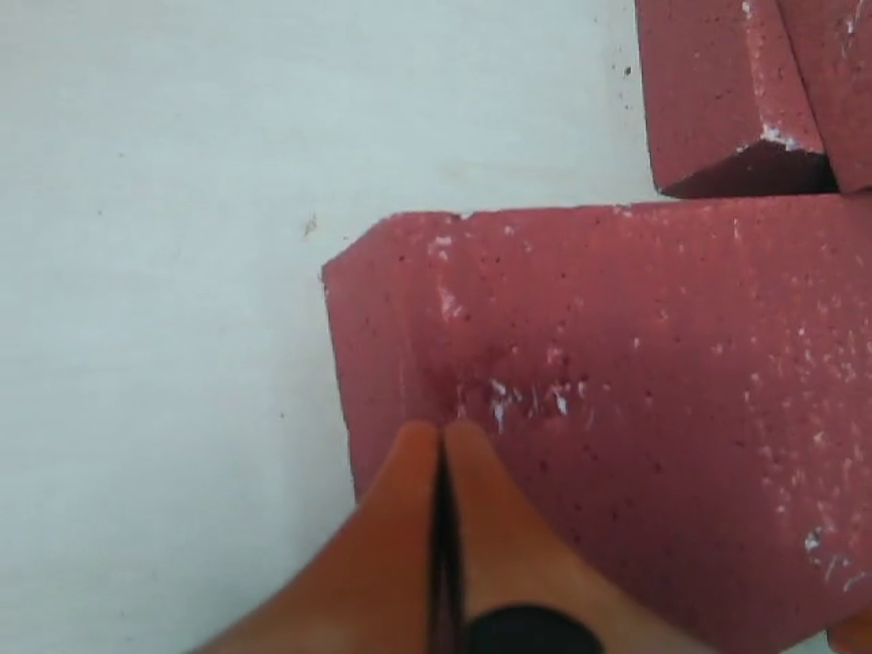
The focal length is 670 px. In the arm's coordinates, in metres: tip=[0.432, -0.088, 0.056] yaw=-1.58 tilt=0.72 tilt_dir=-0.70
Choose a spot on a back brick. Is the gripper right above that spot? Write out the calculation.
Back brick: at (721, 96)
Spot straight below the gripper: (315, 454)
Gap right in the picture ≈ 0.128 m
Gap up in the picture ≈ 0.118 m
Picture right, in the arm's axes = (cos(yaw), sin(yaw)) = (cos(-1.58), sin(-1.58)) = (-0.009, -1.000)
Picture up, in the arm's axes = (-sin(yaw), cos(yaw)) = (1.000, -0.009)
Move = gap right × picture right + gap up × picture up = 0.128 × (-0.009, -1.000) + 0.118 × (1.000, -0.009) = (0.117, -0.129) m
New position = tip + move = (0.432, -0.088) + (0.117, -0.129) = (0.549, -0.217) m
Distance to move = √(0.117² + (-0.129)²) = 0.174 m
Lined up (within 0.02 m)? 0.174 ≥ 0.02, so no
